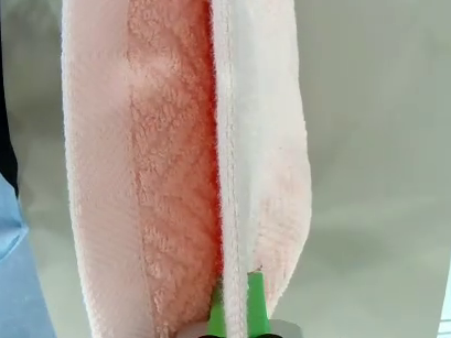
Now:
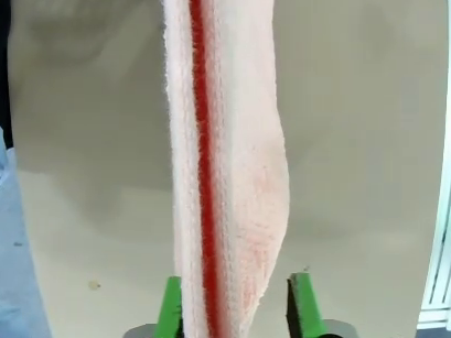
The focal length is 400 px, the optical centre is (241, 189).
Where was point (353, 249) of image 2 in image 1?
[365, 261]
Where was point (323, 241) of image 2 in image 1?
[332, 253]
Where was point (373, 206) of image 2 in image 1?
[385, 215]
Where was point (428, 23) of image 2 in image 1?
[437, 14]
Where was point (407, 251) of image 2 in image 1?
[424, 262]
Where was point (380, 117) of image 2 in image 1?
[390, 118]
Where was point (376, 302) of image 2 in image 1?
[392, 316]
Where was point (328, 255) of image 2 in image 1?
[338, 268]
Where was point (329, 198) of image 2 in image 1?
[337, 208]
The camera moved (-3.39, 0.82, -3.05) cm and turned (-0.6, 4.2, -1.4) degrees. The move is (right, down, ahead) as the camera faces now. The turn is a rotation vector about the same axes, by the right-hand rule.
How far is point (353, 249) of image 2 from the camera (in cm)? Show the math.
Match in image 1: (365, 261)
Lens distortion: too large to triangulate
Estimated depth ≈ 53.1 cm
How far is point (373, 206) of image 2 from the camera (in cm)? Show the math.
Match in image 1: (385, 215)
Lens distortion: too large to triangulate
Estimated depth ≈ 51.3 cm
